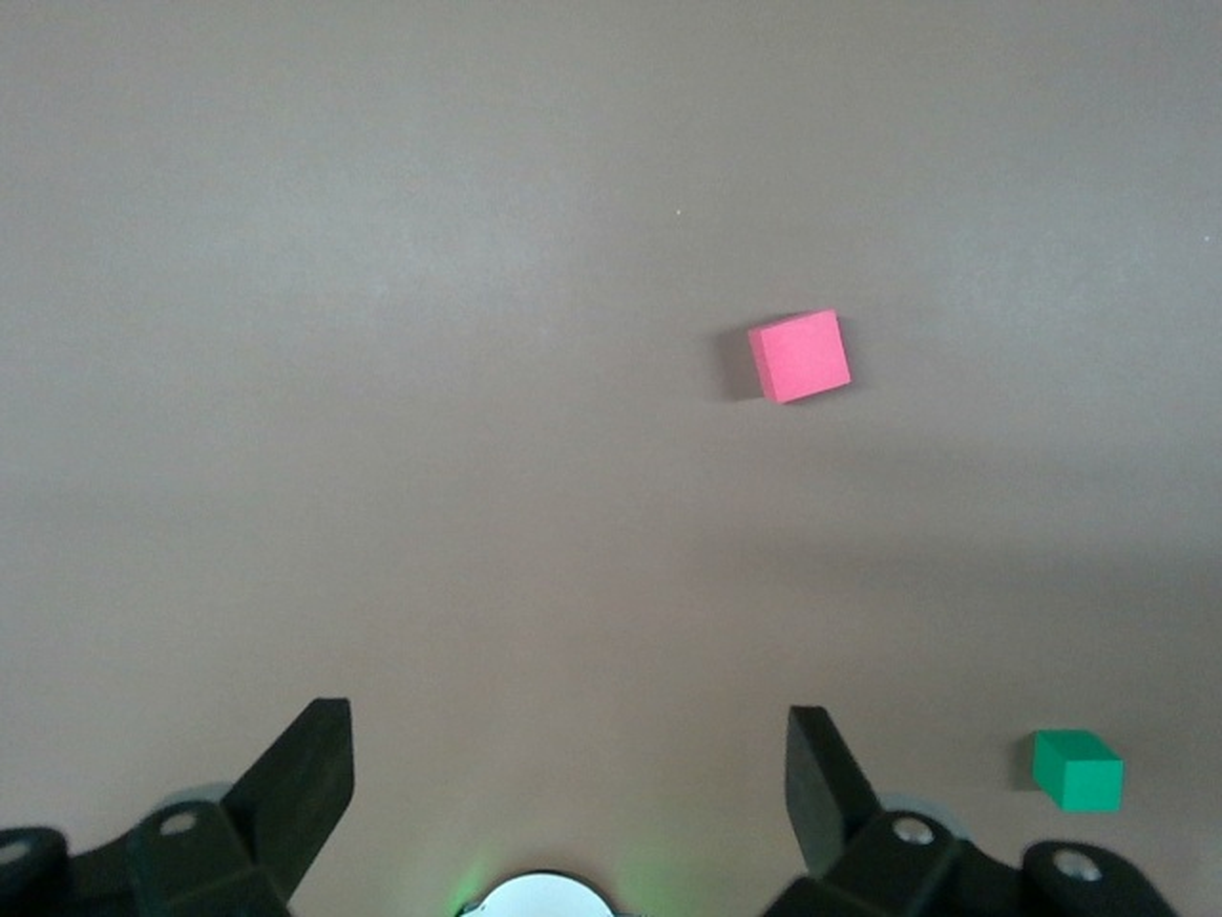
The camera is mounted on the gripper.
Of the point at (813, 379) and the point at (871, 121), the point at (871, 121) is lower.
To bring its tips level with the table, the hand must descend 0.493 m.
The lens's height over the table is 0.643 m.
